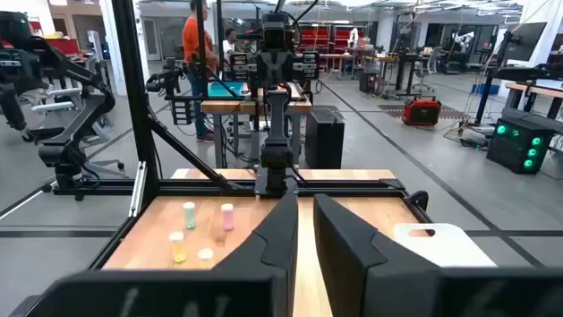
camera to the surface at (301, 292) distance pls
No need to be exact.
53 centimeters.
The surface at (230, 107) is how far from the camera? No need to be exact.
188 centimeters.
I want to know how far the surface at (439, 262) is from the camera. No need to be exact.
58 centimeters.
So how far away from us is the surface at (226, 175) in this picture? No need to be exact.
94 centimeters.
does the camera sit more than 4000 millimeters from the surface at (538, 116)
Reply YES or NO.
NO.
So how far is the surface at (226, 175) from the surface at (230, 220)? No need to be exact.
27 centimeters.
